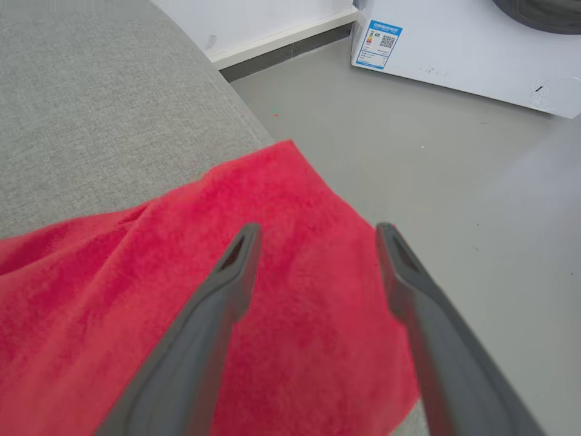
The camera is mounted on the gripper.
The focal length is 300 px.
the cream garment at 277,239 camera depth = No cream garment in this image
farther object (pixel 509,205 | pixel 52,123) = Pixel 509,205
